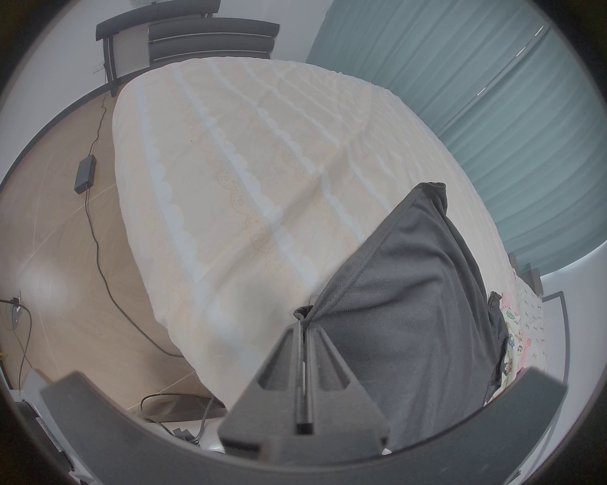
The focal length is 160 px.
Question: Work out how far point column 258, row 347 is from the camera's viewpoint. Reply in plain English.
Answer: Around 0.104 metres.

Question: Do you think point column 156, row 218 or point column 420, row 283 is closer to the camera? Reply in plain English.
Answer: Going with point column 156, row 218.

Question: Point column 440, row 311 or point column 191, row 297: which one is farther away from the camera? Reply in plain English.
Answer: It would be point column 440, row 311.

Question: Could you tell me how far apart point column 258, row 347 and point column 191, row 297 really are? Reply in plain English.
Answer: Around 0.060 metres.

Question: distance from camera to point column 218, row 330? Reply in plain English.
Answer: The camera is 0.099 metres from point column 218, row 330.

